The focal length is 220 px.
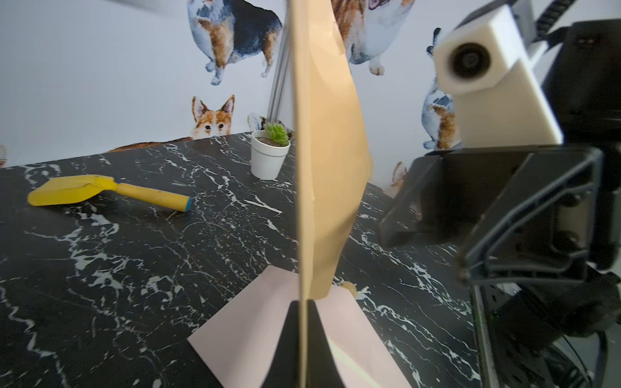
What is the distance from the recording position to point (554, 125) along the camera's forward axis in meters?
0.117

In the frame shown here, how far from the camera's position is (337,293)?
0.322 m

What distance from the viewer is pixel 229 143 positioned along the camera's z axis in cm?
62.2

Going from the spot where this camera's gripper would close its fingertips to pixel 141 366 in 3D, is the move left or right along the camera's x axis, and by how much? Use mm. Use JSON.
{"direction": "left", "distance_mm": 148}

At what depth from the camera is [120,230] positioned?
0.988ft

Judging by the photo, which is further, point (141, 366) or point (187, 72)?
point (187, 72)

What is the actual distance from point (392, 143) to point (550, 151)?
1.940 ft

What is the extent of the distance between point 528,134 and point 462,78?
0.048 meters

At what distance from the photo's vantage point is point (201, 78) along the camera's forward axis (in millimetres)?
563

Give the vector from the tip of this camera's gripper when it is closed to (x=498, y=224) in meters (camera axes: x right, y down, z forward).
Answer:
(0.086, -0.036, 0.001)

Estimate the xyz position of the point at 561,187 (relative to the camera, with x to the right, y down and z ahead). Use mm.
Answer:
(118, -1, 99)

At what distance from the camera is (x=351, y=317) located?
29.9 cm

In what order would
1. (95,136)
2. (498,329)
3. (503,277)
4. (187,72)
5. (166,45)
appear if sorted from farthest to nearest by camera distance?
1. (187,72)
2. (166,45)
3. (95,136)
4. (498,329)
5. (503,277)

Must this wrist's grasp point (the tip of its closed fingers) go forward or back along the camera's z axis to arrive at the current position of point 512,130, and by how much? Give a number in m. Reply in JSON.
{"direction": "forward", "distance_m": 0.034}

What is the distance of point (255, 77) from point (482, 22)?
2.304 ft

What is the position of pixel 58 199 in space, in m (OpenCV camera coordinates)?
(-0.336, 0.013, 0.296)

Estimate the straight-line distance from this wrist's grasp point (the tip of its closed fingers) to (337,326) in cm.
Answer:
22.4

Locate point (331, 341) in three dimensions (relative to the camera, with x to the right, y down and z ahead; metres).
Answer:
(0.034, 0.174, 0.265)

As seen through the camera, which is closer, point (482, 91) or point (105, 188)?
point (482, 91)

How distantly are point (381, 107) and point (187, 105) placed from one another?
547 millimetres

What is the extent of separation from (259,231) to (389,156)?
19.39 inches

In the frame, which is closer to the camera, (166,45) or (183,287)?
(183,287)

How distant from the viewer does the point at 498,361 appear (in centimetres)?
30.6

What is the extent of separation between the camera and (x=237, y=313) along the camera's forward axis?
0.845ft

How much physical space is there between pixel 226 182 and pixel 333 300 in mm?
307

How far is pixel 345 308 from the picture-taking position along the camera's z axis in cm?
30.7

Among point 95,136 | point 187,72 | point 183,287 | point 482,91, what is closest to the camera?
point 482,91
